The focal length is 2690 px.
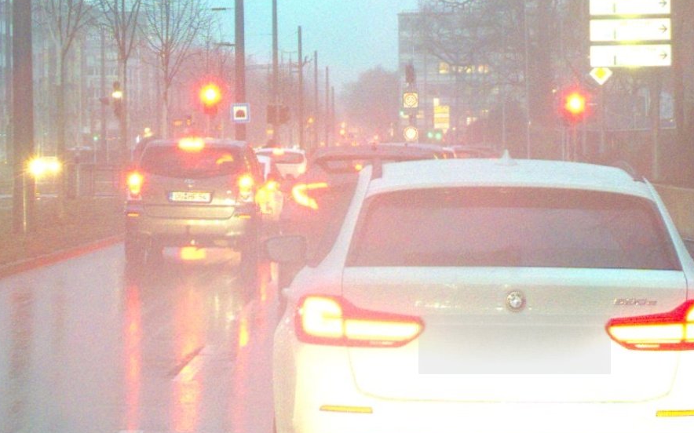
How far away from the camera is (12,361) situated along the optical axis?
35.0 ft

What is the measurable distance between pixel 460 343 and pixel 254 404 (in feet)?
2.64

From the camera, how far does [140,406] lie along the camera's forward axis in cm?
1066

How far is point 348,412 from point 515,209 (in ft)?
3.15

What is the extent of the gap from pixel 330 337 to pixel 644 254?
118 cm

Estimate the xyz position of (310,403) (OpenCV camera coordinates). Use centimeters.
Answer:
(-13, 68, 988)

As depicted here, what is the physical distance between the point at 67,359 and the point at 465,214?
1.55m

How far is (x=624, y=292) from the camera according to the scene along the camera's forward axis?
980 centimetres

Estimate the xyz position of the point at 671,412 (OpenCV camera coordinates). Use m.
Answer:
(1.18, 0.71, 9.77)

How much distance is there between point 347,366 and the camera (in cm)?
986

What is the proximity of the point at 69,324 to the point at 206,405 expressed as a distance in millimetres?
1015

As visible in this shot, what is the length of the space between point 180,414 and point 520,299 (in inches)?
52.5

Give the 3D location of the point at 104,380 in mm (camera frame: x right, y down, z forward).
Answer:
(-943, 630, 10491)

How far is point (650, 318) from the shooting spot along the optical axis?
385 inches

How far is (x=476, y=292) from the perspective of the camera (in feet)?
32.1

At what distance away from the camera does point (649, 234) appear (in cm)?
981

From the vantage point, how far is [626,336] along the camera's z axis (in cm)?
981

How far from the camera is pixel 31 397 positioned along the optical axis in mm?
10562
